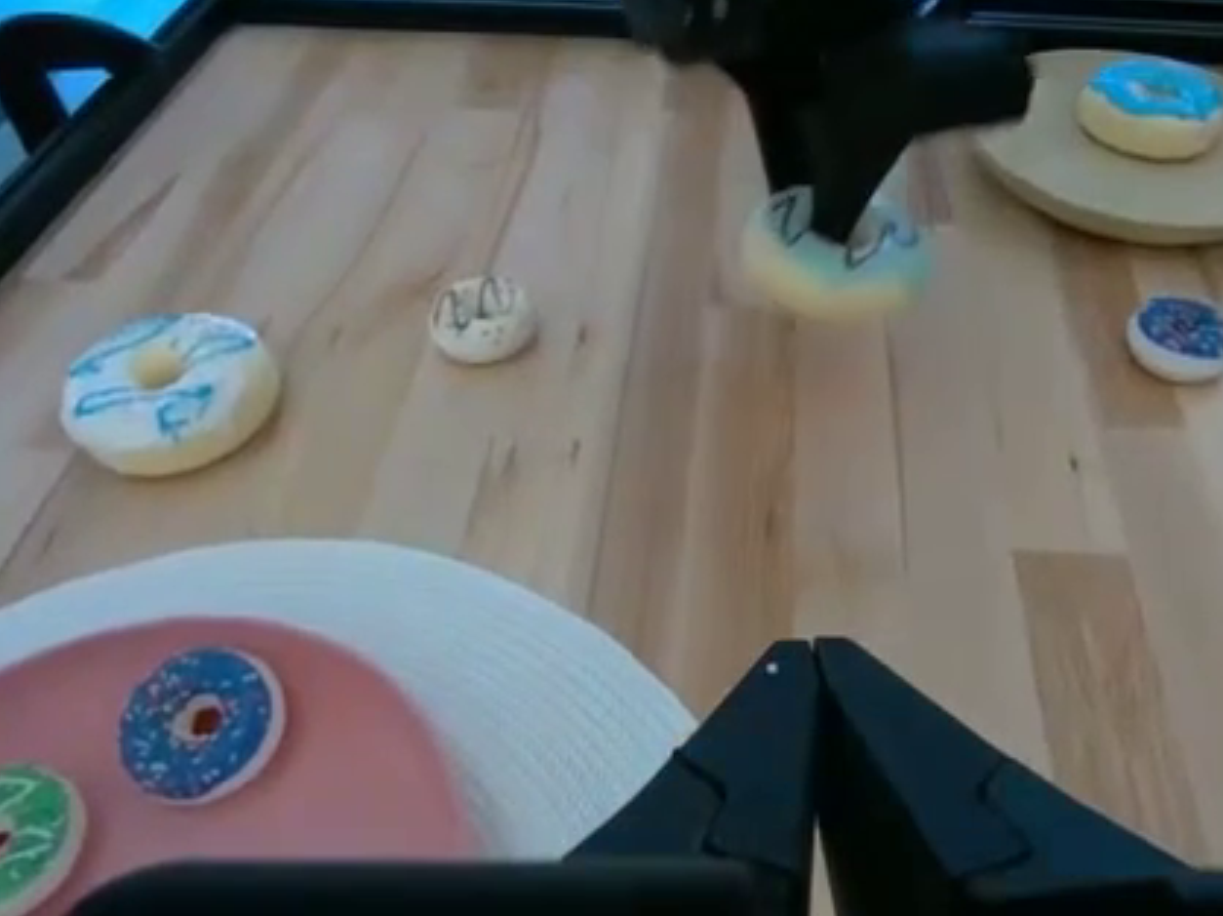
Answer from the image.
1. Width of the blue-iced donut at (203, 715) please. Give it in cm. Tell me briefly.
4.9 cm wide.
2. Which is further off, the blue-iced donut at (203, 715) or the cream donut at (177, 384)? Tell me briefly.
I think the cream donut.
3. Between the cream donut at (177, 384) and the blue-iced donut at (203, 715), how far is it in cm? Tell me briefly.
Straight line: 15.8 cm.
